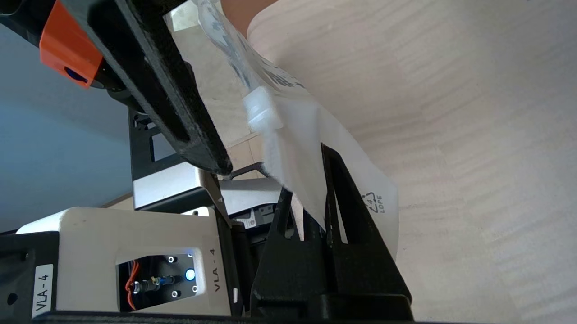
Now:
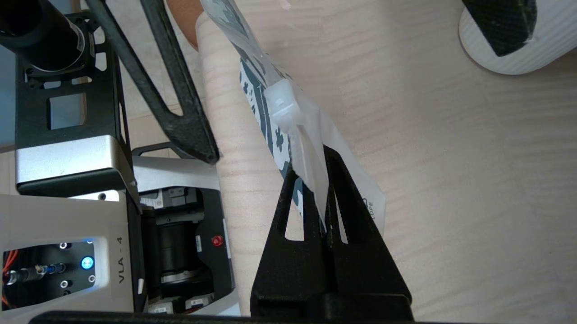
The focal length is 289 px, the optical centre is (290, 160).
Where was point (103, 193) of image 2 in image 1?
[196, 210]
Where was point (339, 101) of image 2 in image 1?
[396, 69]
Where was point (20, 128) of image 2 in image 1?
[134, 163]
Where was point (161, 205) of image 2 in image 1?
[254, 224]
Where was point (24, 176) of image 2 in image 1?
[139, 202]
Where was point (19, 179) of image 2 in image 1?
[135, 205]
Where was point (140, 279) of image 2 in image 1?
[235, 288]
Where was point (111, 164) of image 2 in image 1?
[199, 184]
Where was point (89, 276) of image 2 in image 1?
[192, 286]
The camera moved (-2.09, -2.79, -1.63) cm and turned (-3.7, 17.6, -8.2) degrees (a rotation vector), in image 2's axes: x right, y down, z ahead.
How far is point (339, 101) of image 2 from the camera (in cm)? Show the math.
Match in image 1: (396, 69)
Lens distortion: small
Corrected for the turn = (396, 69) rotated by (3.7, -17.6, 8.2) degrees = (317, 64)
Shift in y = 64 - 101 = -37 px
Pixels from centre = 64 - 160 = -96 px
Depth = (focal length * move down - pixels from centre * move ahead) / shift = (289 * (-2.79) - (-96) * (-1.63)) / (-37) = (-806.31 - 156.48) / (-37) = -962.79 / (-37) = 26.0 cm
